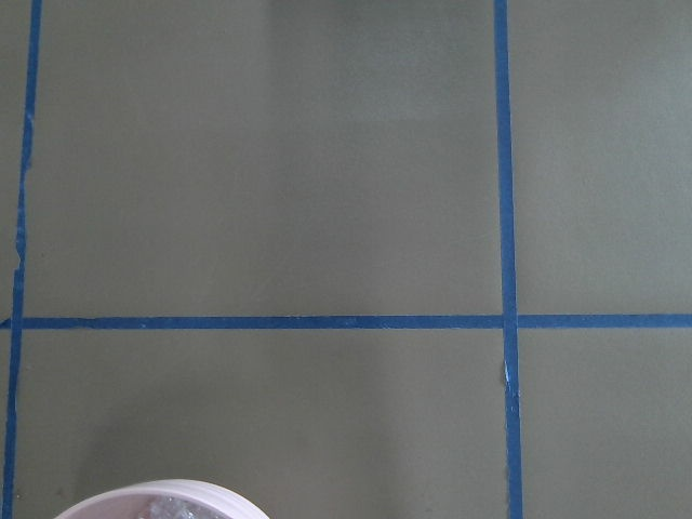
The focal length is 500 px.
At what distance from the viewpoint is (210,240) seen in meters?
0.408

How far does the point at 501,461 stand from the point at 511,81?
0.291 meters

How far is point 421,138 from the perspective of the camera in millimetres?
397

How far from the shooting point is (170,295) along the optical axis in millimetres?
408

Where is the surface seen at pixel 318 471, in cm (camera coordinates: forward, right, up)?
(38.3, -2.2, -16.4)

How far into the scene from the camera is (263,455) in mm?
388

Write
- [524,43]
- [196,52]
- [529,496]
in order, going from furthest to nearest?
[196,52] → [524,43] → [529,496]

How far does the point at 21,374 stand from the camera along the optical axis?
1.365 ft

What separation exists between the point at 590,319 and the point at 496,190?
119 mm

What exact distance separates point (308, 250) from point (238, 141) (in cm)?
10.9

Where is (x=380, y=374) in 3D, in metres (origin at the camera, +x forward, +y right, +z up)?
(0.385, 0.025, -0.090)

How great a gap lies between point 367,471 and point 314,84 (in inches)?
12.17

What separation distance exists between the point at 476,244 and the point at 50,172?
0.363 meters

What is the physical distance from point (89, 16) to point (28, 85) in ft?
0.266

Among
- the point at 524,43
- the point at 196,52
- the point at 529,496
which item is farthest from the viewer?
the point at 196,52

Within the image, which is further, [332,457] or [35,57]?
[35,57]

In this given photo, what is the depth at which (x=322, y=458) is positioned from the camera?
38.4 centimetres

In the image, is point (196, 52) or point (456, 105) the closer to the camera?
point (456, 105)

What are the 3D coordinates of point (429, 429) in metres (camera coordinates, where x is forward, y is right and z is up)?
(0.377, 0.062, -0.130)

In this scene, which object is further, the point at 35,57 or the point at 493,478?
the point at 35,57

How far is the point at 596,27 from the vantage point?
39.0 centimetres

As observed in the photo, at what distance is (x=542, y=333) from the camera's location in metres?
0.375

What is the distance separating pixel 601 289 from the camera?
14.69 inches
